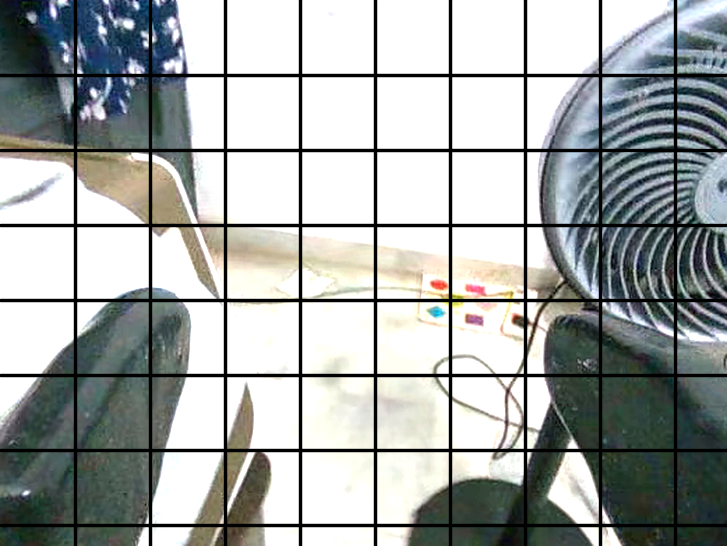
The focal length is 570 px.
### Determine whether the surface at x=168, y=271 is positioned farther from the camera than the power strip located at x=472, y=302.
no

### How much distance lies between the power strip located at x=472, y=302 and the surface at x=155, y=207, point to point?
1.124 m

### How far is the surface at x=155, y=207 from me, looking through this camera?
0.297 m

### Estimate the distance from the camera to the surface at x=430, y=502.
0.903 m

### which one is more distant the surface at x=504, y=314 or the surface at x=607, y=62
the surface at x=504, y=314

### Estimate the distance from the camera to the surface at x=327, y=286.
1.365 m

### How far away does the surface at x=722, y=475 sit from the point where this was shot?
0.062 m

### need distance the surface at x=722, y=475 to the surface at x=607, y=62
0.407 m

